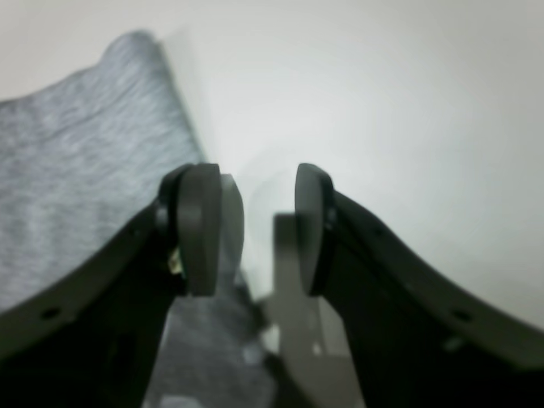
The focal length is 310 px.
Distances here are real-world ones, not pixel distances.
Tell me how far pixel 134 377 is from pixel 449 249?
4.00 inches

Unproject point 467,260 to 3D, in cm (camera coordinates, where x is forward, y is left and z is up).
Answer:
(10.4, -6.6, -1.9)

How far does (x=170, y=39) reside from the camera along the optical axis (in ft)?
0.40

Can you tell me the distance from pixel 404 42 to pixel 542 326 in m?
0.11

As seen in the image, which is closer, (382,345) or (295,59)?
(382,345)

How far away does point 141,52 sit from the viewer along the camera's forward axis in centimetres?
12.1

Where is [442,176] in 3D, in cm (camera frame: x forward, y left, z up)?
(10.6, -5.9, 0.9)

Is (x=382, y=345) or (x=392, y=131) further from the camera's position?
(x=392, y=131)

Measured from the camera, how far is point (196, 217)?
0.08 meters

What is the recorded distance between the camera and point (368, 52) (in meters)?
0.11

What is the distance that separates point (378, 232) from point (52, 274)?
0.432 feet

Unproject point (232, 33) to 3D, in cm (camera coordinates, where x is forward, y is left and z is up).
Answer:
(11.9, 1.5, 6.6)

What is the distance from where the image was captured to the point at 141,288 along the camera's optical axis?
0.243 ft

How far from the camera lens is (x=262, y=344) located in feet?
0.38

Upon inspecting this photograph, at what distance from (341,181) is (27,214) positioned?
0.427 feet

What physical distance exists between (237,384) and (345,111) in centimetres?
11.0

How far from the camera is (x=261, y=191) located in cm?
11.6

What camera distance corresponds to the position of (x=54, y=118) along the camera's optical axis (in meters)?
0.13

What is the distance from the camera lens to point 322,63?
0.11m

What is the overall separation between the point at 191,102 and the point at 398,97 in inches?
3.03

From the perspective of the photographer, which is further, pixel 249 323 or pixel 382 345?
pixel 249 323
